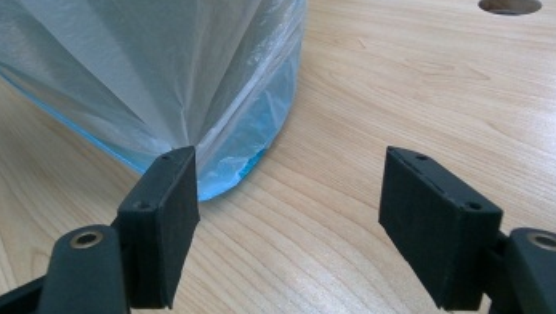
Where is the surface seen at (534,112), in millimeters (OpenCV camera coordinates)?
(158, -27, 222)

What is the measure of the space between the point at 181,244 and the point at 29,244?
16.1 centimetres

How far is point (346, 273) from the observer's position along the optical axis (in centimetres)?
16.1

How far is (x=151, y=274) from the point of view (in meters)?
0.072

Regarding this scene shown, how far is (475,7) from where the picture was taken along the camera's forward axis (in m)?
0.337

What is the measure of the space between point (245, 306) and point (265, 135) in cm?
10.3

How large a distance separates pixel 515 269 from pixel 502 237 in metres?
0.011

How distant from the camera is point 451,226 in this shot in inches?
2.87

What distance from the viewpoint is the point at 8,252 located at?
7.44 inches

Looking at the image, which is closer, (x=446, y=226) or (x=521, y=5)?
(x=446, y=226)

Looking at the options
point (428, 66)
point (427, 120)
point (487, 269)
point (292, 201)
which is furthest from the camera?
point (428, 66)

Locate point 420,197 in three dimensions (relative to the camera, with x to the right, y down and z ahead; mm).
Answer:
(33, 10, 84)

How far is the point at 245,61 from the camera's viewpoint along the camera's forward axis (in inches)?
8.23

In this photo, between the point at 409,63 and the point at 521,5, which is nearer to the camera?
the point at 409,63

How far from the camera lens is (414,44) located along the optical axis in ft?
0.984

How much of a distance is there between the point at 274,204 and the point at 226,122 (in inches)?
2.13

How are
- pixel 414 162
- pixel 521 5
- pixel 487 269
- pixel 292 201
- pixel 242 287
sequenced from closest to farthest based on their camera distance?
pixel 487 269, pixel 414 162, pixel 242 287, pixel 292 201, pixel 521 5

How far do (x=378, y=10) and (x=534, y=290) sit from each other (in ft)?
1.156

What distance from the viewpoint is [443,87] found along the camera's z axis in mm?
252

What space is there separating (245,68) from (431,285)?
16.3 centimetres

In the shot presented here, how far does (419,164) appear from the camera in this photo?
0.091 meters

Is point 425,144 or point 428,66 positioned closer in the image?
point 425,144

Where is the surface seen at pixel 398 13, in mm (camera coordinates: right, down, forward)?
(118, -141, 346)
